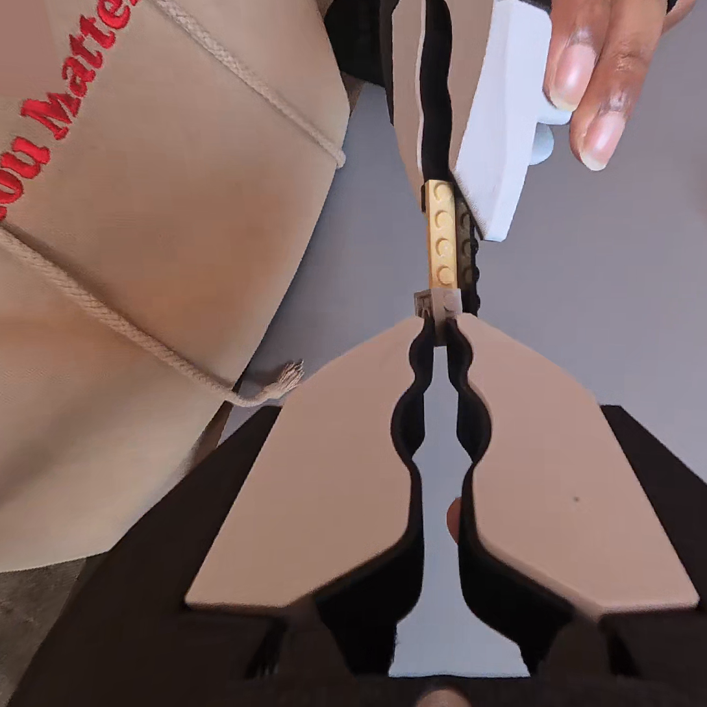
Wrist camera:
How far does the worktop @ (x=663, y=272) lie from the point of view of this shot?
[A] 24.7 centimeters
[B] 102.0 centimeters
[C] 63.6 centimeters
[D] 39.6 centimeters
A
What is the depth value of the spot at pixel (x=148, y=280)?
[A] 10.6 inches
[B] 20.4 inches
A
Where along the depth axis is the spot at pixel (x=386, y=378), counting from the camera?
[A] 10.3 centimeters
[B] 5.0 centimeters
A
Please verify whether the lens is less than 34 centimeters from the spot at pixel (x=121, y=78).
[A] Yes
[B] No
A
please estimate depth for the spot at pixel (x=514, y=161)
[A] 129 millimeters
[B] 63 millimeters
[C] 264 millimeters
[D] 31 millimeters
A
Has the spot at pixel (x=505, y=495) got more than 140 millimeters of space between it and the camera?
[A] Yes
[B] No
B
